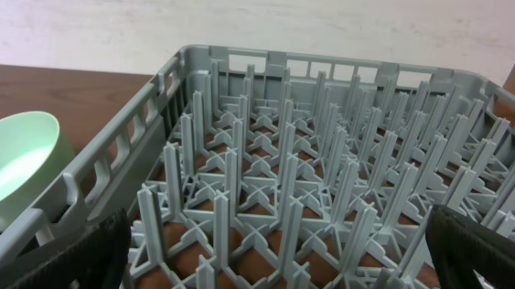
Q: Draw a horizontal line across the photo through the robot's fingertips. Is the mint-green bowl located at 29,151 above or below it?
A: above
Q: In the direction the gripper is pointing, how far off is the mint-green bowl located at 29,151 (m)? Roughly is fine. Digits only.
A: 0.20
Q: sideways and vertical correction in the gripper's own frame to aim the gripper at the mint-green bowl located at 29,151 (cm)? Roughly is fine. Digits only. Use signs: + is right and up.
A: [-26, -8]
